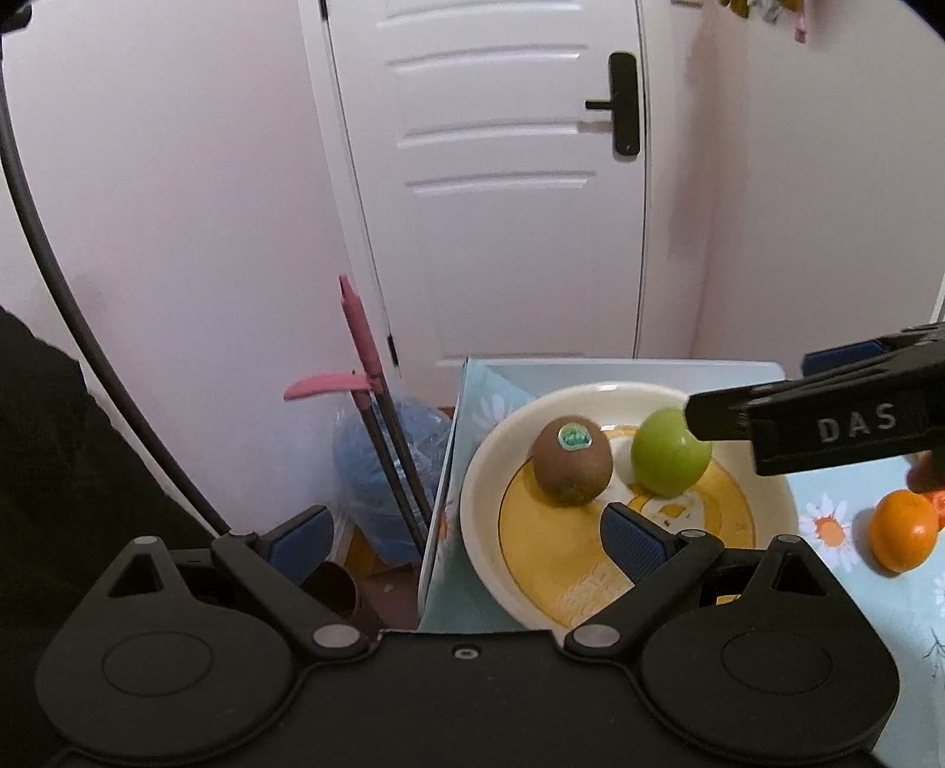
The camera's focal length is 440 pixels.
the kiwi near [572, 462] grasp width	0.048 meters
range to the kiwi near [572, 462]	0.248 meters
